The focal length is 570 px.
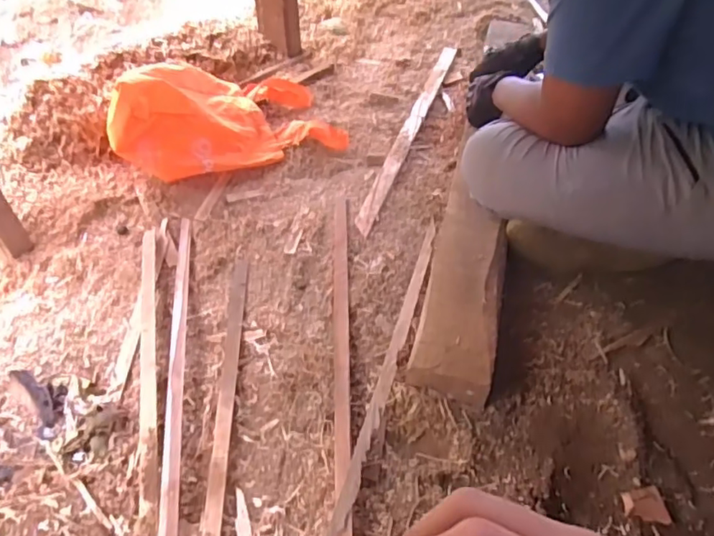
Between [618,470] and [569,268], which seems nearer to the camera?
[618,470]

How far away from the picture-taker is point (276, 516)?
2.468 ft

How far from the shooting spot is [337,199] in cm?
119.2

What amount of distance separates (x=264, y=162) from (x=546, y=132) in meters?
0.647

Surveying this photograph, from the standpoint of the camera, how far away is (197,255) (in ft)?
3.553

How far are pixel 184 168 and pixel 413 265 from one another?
56.0cm

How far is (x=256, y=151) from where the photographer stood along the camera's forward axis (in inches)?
50.84

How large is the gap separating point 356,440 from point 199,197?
659 mm

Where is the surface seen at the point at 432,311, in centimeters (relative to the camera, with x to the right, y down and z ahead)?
(11.7, 6.8, 88.8)

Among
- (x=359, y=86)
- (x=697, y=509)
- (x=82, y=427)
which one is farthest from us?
(x=359, y=86)

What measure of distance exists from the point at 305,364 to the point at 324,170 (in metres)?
0.530

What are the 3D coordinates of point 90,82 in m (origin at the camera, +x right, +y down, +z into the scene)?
(-0.599, -0.417, 1.272)

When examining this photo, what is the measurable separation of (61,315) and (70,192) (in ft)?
0.959

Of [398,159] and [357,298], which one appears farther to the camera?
[398,159]

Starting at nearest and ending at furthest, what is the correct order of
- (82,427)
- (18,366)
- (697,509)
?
(697,509), (82,427), (18,366)

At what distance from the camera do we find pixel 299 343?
3.071 ft

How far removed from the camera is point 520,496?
0.743 meters

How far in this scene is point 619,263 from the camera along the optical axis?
100.3cm

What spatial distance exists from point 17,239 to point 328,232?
58.8 cm

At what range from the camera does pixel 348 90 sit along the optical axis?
4.884 feet

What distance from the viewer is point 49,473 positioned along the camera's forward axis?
80.1 cm

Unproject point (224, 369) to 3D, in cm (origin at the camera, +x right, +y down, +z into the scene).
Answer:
(-21.2, 16.3, 90.8)

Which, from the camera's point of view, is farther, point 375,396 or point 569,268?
point 569,268
